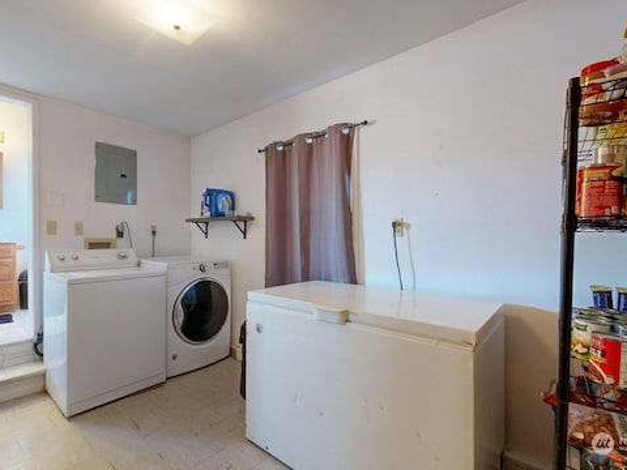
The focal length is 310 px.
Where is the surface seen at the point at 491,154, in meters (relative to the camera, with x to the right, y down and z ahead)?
(0.85, -0.39, 1.63)

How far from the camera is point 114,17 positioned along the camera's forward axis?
144cm

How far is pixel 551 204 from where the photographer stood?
58.6 inches

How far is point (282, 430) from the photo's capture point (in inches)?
59.0

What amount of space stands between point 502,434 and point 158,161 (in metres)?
3.29

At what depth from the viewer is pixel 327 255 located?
218cm

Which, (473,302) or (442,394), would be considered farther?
(473,302)

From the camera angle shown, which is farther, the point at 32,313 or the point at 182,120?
the point at 182,120

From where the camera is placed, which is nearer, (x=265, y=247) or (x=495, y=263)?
(x=495, y=263)

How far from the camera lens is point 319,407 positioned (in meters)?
1.36

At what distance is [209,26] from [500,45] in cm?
143

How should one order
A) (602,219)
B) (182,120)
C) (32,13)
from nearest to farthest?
(602,219) → (32,13) → (182,120)

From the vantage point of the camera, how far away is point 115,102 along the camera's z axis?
2.40 m

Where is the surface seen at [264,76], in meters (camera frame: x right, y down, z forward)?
(-0.34, -1.07, 2.10)

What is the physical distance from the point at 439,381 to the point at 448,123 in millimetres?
1292

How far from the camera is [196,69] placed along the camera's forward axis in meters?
1.98

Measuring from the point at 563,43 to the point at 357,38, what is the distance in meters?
0.91

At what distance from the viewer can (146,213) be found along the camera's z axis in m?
2.95

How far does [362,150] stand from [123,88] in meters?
1.78

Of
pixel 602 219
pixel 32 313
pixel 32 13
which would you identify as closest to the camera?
pixel 602 219

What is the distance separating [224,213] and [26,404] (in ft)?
6.29

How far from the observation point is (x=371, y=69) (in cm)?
202

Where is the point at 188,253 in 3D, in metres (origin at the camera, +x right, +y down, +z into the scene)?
(-1.38, 0.20, 3.31)
